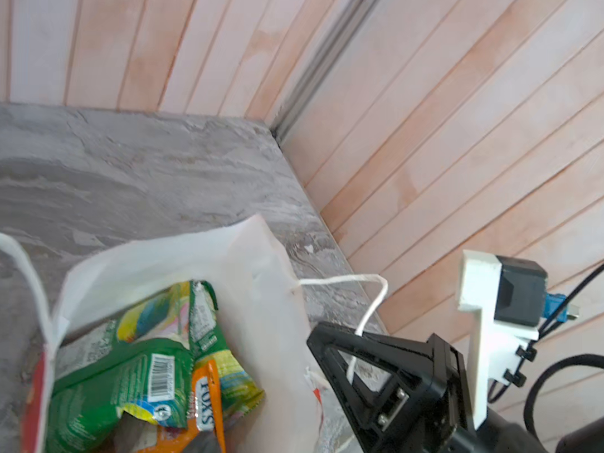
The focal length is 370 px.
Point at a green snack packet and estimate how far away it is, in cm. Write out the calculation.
Pixel: (240, 393)
Endpoints: (190, 300), (246, 413)
Size in the image = √((246 − 190)² + (413 − 300)²) = 126 px
Physical size ≈ 11.4 cm
Distance from the camera = focal length × physical size / size in the image = 370 × 11.4 / 126 = 33.5 cm
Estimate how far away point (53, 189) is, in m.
0.491
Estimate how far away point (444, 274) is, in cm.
73.8
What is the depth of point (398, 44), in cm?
70.7
